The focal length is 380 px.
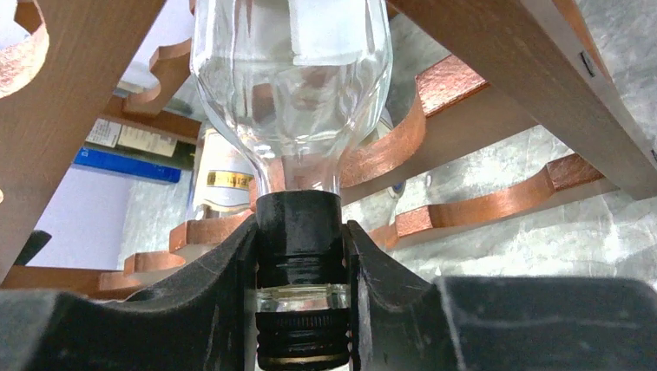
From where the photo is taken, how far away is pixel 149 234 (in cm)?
74.1

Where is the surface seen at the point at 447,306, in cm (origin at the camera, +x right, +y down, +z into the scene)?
(1.2, 1.2, 3.7)

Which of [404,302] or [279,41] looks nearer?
[404,302]

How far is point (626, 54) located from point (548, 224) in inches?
3.99

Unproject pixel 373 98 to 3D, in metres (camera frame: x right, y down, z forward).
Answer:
(0.016, -0.031, 0.133)

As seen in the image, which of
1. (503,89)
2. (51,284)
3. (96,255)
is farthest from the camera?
(96,255)

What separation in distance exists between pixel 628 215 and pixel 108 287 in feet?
1.299

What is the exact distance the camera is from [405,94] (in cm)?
30.3

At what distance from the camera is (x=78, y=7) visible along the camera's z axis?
6.2cm

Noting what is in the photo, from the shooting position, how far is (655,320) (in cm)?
3.2

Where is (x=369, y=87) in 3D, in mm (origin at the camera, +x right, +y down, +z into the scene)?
(14, -34, 130)

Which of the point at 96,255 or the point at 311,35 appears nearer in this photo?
the point at 311,35

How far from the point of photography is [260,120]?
0.126 m

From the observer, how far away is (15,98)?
0.260 ft

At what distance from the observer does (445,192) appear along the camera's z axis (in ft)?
0.889

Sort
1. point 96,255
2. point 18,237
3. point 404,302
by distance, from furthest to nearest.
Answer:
point 96,255 → point 18,237 → point 404,302

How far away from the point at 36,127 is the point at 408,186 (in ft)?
0.804

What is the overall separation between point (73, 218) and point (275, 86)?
0.932 metres

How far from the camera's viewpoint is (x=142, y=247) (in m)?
0.762

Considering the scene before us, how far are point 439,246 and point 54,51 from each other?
0.245 m

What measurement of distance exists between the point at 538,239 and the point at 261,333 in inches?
6.97

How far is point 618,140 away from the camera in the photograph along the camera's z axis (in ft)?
0.393

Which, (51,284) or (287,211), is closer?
(287,211)
